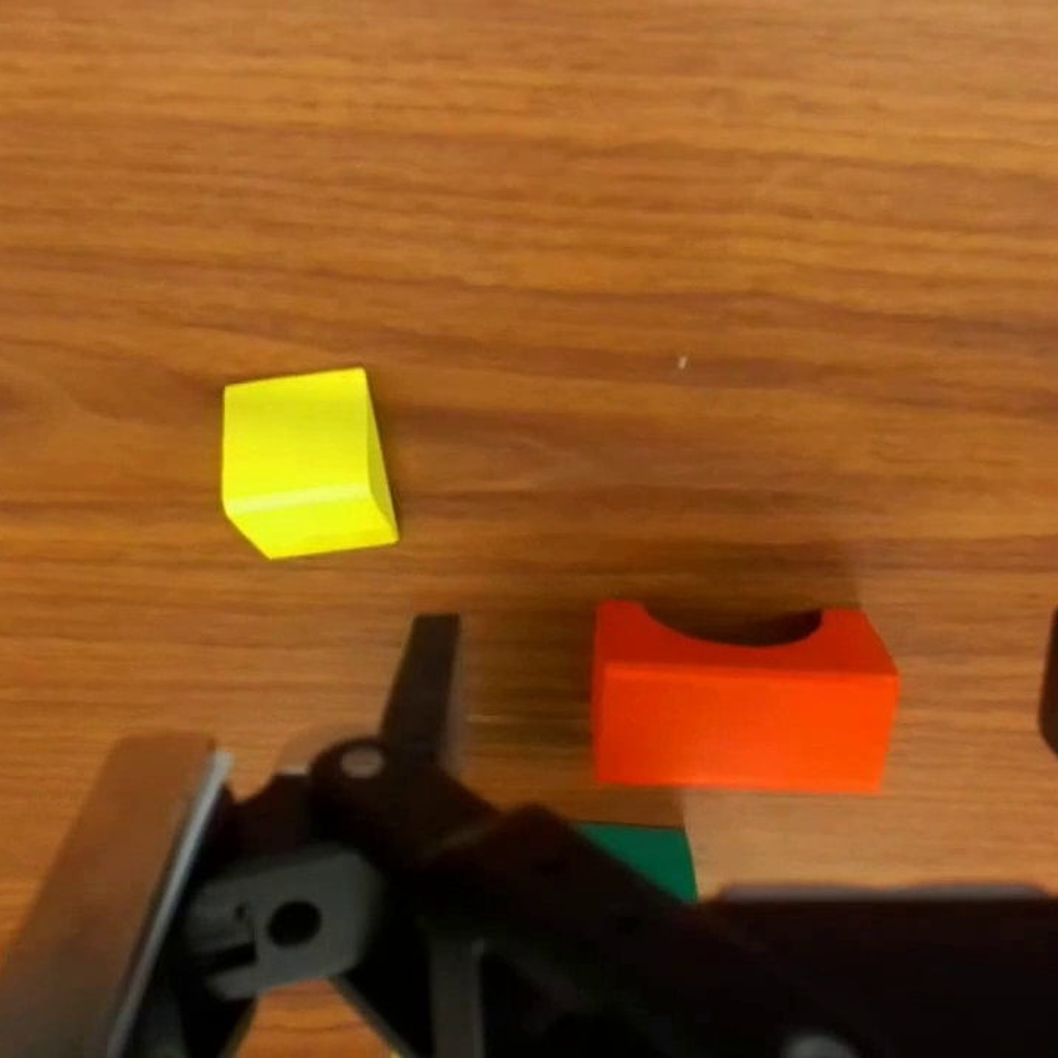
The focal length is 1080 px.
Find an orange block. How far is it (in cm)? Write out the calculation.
Pixel: (717, 714)
Endpoints: (593, 691), (894, 703)
Size in pixels = √((894 − 593)² + (703 − 691)²) = 301 px
Physical size ≈ 5.6 cm
Depth = focal length × physical size ÷ size in pixels = 1080 × 5.6 ÷ 301 = 20.1 cm
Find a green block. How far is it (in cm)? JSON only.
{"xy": [666, 839], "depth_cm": 25.8}
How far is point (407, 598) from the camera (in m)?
0.24
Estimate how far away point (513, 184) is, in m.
0.21
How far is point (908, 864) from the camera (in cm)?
26.6
